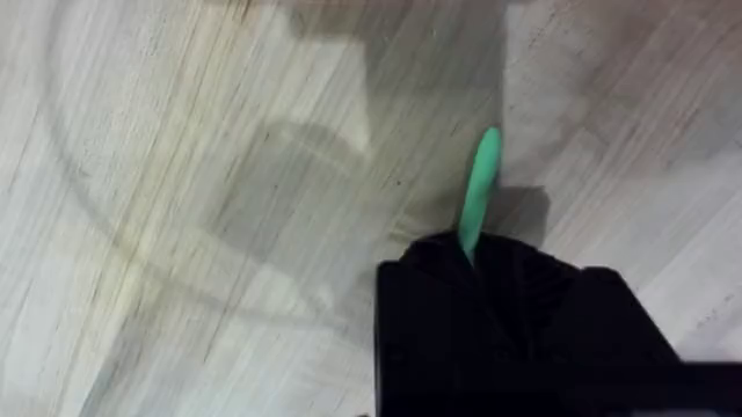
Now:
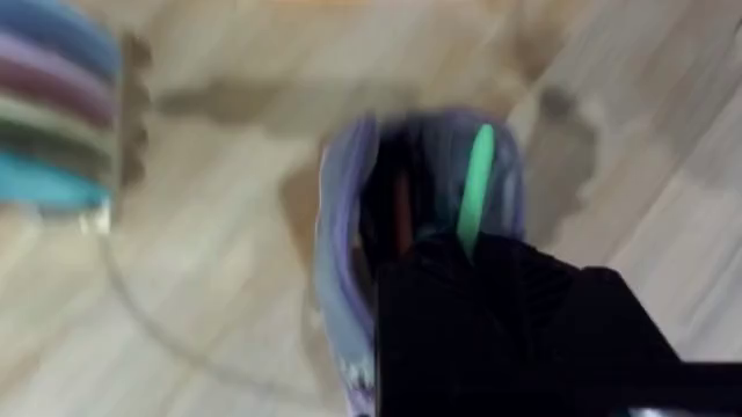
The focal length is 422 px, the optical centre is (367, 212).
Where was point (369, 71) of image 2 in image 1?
out of view
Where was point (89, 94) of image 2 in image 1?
out of view
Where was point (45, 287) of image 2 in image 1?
out of view
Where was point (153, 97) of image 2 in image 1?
out of view
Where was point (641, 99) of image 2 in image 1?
out of view
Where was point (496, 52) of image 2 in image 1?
out of view
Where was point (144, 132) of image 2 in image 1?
out of view
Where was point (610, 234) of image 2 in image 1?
out of view
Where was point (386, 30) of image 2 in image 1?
out of view
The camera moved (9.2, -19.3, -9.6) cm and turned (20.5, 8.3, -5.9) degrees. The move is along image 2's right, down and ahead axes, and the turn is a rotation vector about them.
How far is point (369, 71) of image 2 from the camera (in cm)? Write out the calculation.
Match in image 1: out of view, so can't triangulate
Depth ≈ 28.7 cm
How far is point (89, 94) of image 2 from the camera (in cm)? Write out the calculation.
Match in image 1: out of view, so can't triangulate
Depth ≈ 18.7 cm
